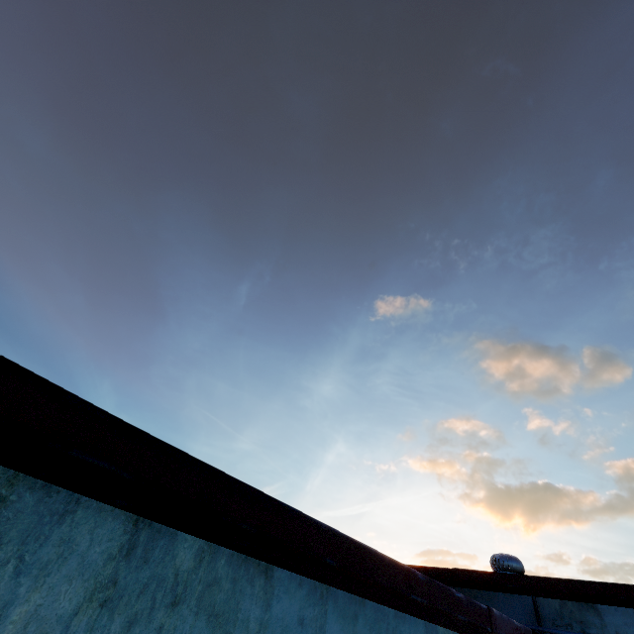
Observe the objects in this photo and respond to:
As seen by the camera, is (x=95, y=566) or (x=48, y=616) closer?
(x=48, y=616)

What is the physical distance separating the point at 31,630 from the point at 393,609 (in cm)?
220

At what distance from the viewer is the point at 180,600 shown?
1296 mm

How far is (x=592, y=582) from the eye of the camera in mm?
4793

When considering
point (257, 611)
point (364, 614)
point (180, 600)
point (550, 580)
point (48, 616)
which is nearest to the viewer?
point (48, 616)

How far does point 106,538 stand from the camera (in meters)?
1.19

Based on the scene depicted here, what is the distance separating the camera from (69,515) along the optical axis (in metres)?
1.13

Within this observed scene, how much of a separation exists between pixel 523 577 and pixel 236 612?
245 inches

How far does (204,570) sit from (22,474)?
0.84 metres

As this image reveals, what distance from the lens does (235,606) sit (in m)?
1.45

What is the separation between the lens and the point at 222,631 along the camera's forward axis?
4.50ft

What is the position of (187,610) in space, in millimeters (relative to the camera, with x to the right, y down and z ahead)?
(-531, 1206, 1302)

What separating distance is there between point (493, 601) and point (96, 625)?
688 cm

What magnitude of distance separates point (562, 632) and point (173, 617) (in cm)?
638

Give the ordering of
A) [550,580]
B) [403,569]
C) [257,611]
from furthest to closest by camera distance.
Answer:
[550,580] → [403,569] → [257,611]

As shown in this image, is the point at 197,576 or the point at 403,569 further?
the point at 403,569

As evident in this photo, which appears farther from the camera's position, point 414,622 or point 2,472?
point 414,622

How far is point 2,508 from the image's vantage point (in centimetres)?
102

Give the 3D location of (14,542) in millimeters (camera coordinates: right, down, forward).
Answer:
(-965, 719, 1011)

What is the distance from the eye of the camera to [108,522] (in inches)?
47.5

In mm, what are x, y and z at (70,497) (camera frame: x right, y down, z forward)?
(-893, 656, 1149)

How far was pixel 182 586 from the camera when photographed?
4.32 ft

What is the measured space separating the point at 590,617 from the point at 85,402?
285 inches
